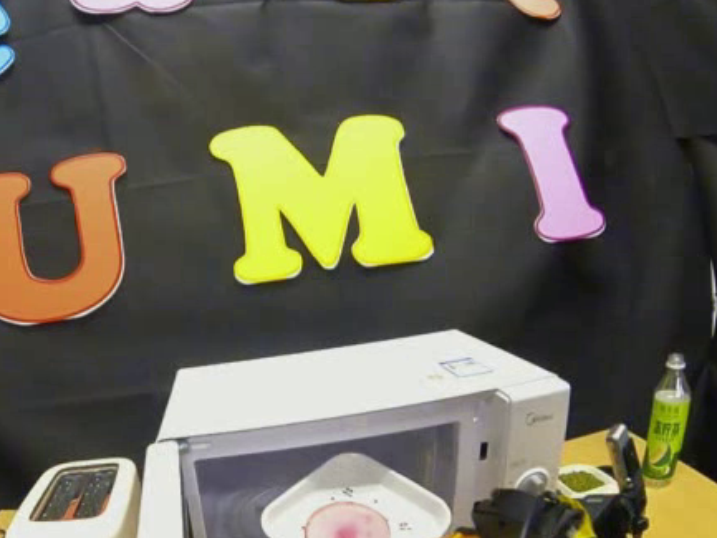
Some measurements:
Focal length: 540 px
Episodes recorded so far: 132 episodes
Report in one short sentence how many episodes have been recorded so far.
So far, 132 episodes have been recorded.
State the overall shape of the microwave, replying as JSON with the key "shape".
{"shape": "rectangular box"}
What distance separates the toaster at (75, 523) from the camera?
Roughly 37.2 centimetres
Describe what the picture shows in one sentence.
An open white microwave with a white dish in front of its cavity stands on a table beside a toaster and a green-labelled bottle, with colourful cutout letters on a black cloth behind.
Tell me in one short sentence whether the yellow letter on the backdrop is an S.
No, the yellow letter is an M.
